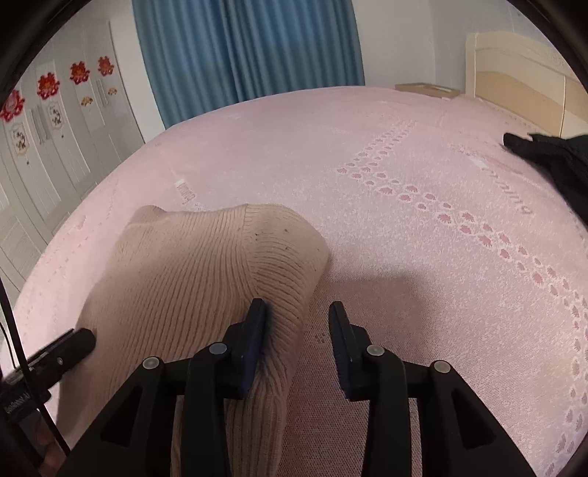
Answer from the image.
Quick one: depth of the point at <145, 86>? Use centimetres. Tell me briefly. -> 139.6 centimetres.
What distance is the beige knit at <191, 272> from the camera at? Use centimetres. Tell me briefly. -> About 13.6 centimetres.
What's the depth of the sheet at <404, 184> in this frame? Use centimetres. Answer in a sentence. -> That's 25.3 centimetres.
